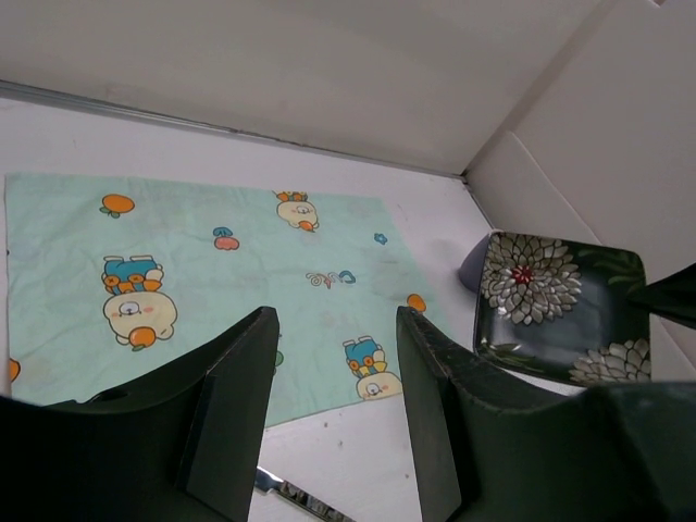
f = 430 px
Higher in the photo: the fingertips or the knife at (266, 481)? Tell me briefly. The fingertips are higher in the photo.
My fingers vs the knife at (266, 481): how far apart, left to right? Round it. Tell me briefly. 8 centimeters left, more or less.
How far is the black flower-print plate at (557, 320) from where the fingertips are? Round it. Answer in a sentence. Distance is 44 centimeters.
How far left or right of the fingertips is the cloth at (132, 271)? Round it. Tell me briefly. For the cloth at (132, 271): 24 centimeters left.
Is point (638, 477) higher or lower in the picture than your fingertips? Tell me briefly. In the picture, point (638, 477) appears lower than the fingertips.
